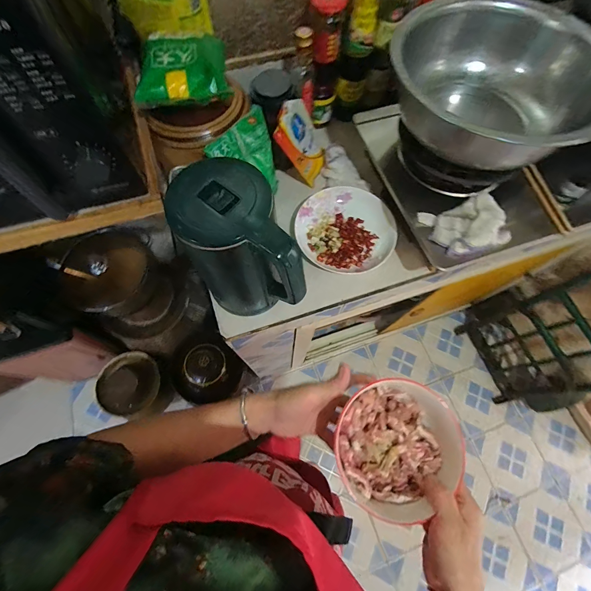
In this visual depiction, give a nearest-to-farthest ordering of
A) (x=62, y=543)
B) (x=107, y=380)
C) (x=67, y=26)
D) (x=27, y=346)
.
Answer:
(x=62, y=543) < (x=67, y=26) < (x=27, y=346) < (x=107, y=380)

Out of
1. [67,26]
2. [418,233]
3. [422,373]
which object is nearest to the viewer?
[67,26]

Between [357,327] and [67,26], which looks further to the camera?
[357,327]

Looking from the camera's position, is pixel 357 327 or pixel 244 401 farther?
pixel 357 327

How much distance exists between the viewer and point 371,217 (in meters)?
0.650

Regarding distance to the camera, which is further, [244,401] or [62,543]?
[244,401]

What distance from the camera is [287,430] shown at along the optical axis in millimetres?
374

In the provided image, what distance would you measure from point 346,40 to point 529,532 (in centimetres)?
165.1

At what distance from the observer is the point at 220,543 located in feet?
0.679

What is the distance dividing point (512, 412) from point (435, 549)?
1238 mm

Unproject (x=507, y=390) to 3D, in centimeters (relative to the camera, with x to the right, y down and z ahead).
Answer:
(88.1, 39.7, 127.2)

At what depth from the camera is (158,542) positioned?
0.197 metres

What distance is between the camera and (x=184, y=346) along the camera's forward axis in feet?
3.569

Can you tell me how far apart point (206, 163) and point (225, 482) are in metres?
0.362

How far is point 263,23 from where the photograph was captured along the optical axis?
58.6 cm

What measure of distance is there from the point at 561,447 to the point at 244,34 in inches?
67.69

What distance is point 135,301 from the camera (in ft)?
3.069

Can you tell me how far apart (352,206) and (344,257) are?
0.398 feet

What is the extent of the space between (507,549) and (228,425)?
1362 millimetres

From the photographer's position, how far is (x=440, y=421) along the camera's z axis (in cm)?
38.1

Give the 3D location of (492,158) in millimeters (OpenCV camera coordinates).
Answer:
(327, -226, 507)

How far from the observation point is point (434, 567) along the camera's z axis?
1.026 feet

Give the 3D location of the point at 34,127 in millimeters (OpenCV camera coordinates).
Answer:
(-268, -172, 313)
